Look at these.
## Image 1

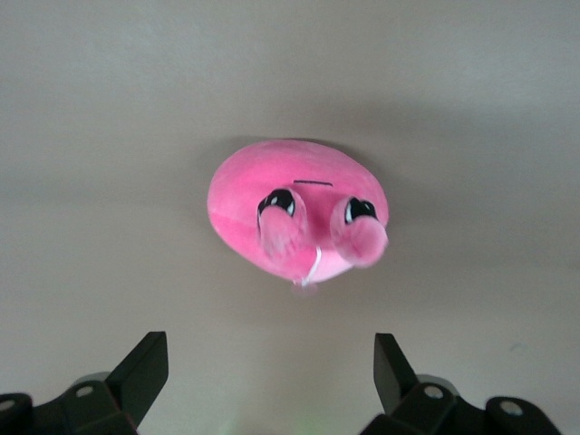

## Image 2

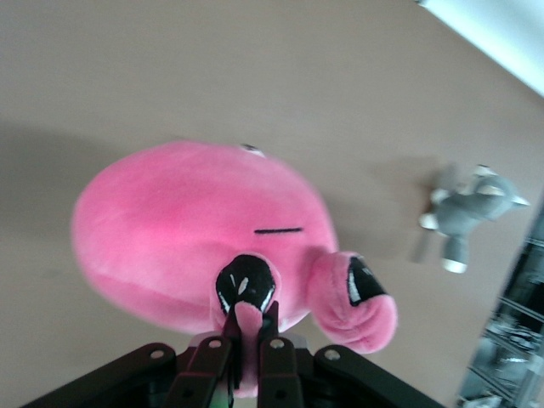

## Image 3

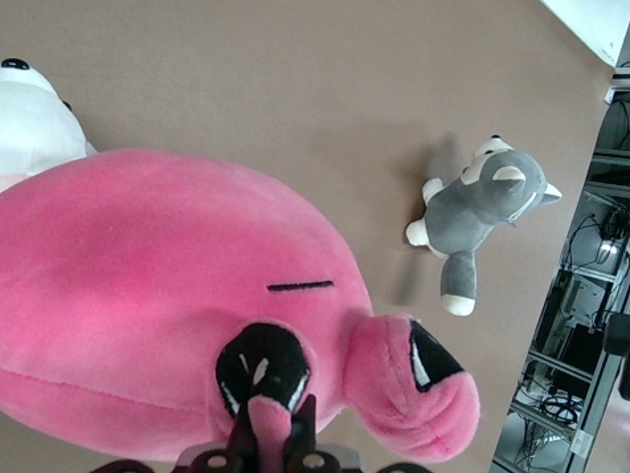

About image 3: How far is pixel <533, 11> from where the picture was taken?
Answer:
about 88.4 centimetres
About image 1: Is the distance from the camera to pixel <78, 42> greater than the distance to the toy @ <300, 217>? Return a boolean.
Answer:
true
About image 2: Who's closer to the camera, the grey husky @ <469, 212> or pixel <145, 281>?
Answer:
pixel <145, 281>
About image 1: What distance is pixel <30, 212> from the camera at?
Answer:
about 44.5 centimetres
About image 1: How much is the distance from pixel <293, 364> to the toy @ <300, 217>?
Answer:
about 35.7 centimetres
